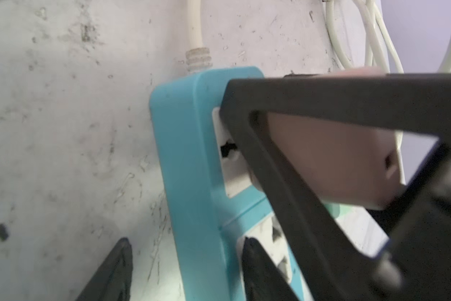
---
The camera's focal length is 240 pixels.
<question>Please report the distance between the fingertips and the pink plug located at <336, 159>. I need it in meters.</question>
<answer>0.063 metres</answer>
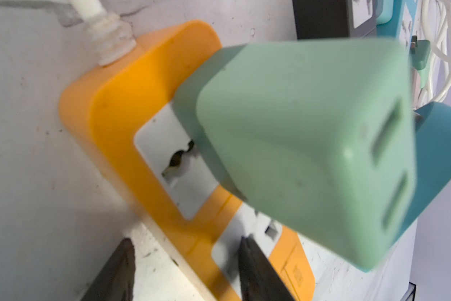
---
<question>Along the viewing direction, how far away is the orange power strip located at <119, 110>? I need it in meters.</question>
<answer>0.061 metres</answer>
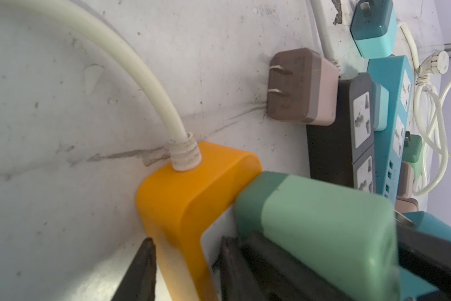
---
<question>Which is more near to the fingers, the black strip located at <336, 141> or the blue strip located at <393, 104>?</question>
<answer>The black strip</answer>
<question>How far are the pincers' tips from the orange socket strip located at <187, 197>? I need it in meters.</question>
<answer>0.024 metres</answer>
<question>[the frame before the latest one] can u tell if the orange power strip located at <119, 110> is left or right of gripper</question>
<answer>Left</answer>
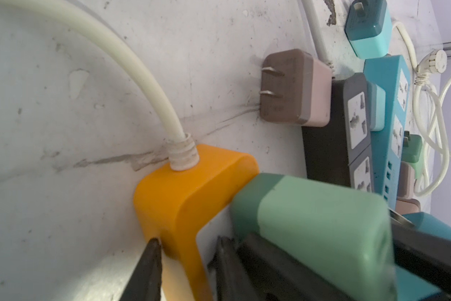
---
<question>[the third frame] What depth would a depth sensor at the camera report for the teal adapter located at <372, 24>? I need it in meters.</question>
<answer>0.227 metres</answer>
